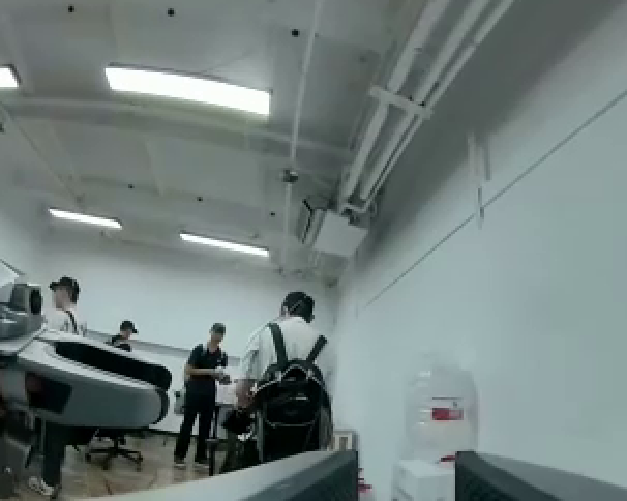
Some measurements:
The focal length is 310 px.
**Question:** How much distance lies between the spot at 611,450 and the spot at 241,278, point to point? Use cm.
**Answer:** It comes to 617.7 cm.

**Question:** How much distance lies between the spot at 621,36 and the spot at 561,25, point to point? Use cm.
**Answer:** It comes to 51.1 cm.

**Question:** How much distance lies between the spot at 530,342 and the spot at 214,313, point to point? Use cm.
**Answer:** It comes to 571.7 cm.

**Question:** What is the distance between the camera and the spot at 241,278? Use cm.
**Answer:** Roughly 626.5 cm from the viewpoint.

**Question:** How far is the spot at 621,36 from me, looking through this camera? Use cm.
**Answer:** I'd estimate 75.4 cm.

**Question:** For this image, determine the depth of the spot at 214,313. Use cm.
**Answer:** 595.1 cm from the camera.

